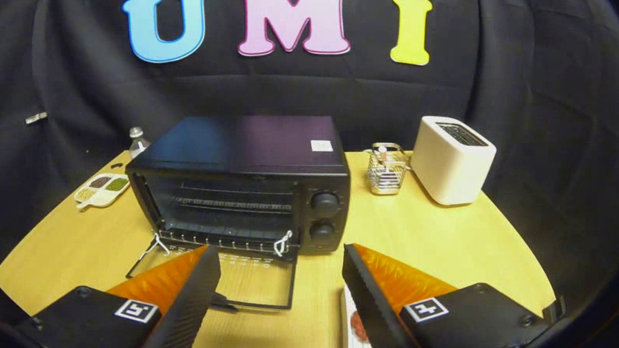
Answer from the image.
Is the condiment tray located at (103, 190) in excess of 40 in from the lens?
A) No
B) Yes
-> A
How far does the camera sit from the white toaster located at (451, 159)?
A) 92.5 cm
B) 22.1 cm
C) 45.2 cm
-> C
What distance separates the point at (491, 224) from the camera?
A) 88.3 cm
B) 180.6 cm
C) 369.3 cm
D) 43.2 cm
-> D
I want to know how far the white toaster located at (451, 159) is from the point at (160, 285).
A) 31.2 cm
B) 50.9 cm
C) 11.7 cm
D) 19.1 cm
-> B
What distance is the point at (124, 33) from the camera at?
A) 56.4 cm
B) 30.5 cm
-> A
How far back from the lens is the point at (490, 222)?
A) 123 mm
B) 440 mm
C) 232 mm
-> B
